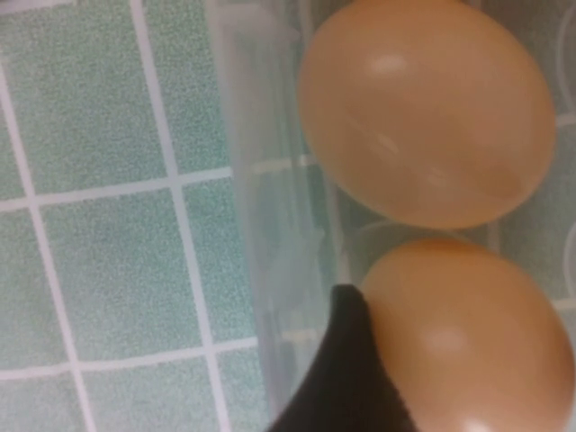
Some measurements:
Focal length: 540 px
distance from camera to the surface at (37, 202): 14.5 centimetres.
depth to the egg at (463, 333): 10.9 centimetres.
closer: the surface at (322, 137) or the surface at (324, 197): The surface at (322, 137).
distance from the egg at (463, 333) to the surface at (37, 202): 11.0 centimetres.
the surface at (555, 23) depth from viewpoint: 12.8 centimetres.
